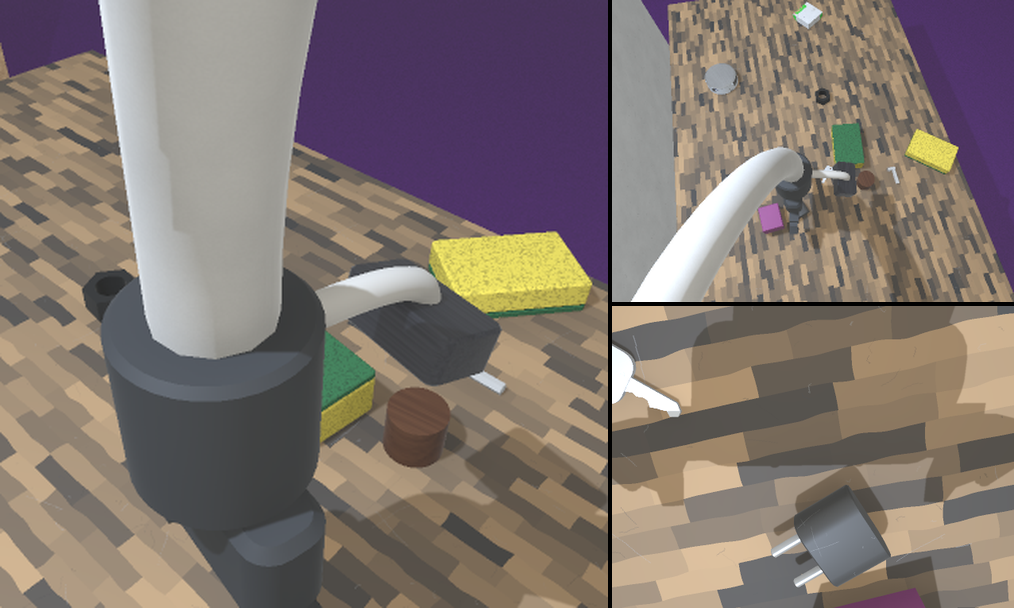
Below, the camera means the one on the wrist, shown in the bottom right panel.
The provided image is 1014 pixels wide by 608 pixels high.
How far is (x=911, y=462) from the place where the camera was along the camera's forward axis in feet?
0.59

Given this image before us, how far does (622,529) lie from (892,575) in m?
0.13

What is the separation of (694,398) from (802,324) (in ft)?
0.18

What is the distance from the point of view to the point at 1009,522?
191 millimetres

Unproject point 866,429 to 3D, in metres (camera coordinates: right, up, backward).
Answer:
(0.024, 0.012, -0.173)

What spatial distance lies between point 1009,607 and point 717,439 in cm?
17.1

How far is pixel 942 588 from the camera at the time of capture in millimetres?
200

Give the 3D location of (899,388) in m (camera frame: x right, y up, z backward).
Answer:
(0.037, 0.029, -0.169)

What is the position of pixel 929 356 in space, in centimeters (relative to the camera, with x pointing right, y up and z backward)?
(4.9, 4.2, -16.6)

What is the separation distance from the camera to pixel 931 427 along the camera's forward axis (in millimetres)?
175

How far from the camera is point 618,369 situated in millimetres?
156

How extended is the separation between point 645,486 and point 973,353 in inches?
6.09

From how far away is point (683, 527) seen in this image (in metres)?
0.18

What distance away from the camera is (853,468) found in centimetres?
17.8

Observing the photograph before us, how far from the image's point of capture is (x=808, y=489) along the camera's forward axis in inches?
7.09

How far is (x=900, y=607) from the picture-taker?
0.19 metres
